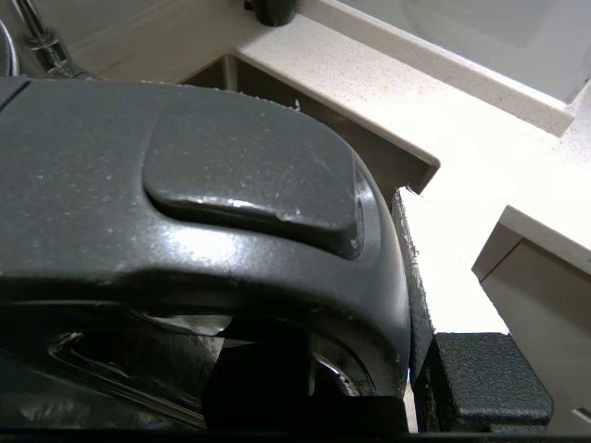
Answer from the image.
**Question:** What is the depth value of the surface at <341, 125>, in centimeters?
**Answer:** approx. 62 cm

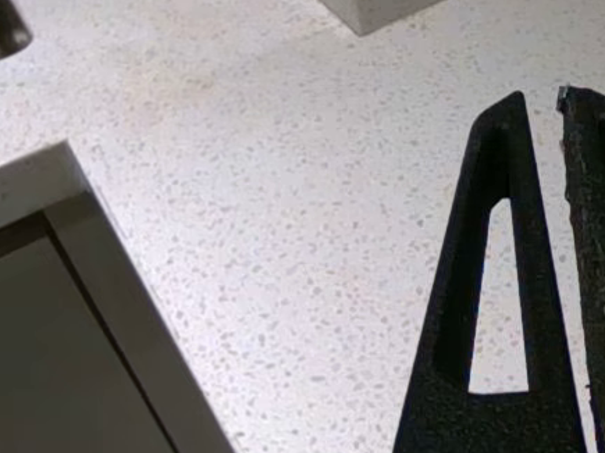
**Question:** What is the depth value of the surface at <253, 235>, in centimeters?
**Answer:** approx. 44 cm

